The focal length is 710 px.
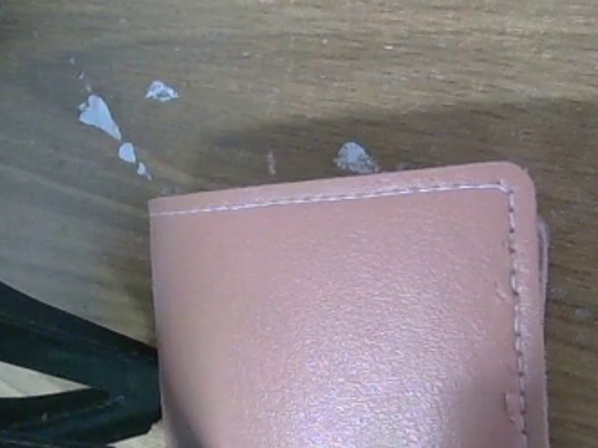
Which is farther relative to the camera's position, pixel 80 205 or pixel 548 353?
pixel 80 205

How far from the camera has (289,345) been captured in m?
0.12

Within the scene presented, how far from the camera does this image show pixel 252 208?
0.404ft

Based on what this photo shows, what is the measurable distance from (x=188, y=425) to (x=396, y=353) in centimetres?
4.8

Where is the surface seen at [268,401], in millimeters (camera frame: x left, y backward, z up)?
(5, -122, -31)

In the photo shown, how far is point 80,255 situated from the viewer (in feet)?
0.57

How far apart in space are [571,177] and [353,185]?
1.39 inches

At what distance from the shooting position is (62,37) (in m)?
0.17

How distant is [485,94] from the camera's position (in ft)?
0.39

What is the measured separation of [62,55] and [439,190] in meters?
0.11

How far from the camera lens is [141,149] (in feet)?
0.53

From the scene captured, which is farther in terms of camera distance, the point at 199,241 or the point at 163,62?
the point at 163,62

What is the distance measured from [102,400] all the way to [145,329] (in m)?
0.02

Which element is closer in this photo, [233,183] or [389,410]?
[389,410]

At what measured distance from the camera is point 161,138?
6.25 inches

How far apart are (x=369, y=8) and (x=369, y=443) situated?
0.08 metres

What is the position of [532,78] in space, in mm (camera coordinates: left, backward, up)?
(-38, -114, 24)

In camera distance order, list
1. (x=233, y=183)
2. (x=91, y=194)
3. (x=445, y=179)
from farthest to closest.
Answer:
(x=91, y=194) → (x=233, y=183) → (x=445, y=179)

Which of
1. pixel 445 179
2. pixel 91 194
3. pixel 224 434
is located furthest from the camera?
pixel 91 194

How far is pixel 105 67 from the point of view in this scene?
0.17 metres

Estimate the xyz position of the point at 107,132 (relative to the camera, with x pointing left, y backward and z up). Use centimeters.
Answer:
(4.2, -16.8, 2.0)

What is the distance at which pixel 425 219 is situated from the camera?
0.11 m

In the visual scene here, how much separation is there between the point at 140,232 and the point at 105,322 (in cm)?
2.4
